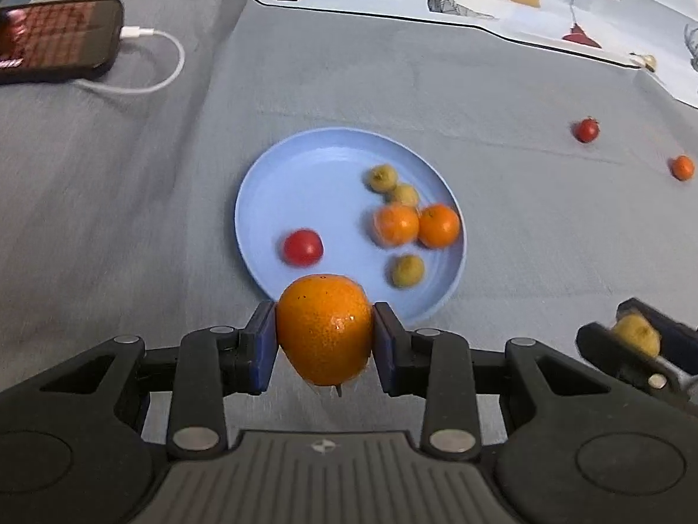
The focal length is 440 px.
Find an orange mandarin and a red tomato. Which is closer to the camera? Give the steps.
Orange mandarin: pixel (324, 330), depth ≈ 12.5 cm
Red tomato: pixel (302, 247), depth ≈ 33.2 cm
Compare the depths: 12.5 < 33.2
Answer: orange mandarin
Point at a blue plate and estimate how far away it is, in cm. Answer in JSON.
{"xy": [275, 165], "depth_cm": 37.9}
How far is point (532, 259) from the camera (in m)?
0.385
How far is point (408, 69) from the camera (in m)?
0.500
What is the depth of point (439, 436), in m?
0.060
